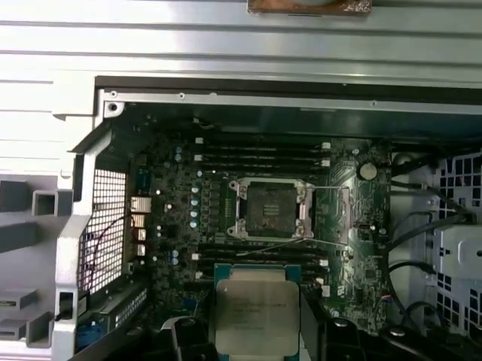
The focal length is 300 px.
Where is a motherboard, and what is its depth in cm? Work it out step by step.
Position in the image: (272, 199)
Opposite edges: (146, 223), (386, 231)
Size in the image = √((386 - 146)² + (231 - 223)²) = 240 px
Physical size ≈ 28.7 cm
Depth = focal length × physical size / size in the image = 300 × 28.7 / 240 = 35.9 cm
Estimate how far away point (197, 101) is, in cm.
21.5
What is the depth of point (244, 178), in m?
0.36
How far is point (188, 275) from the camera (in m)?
0.36
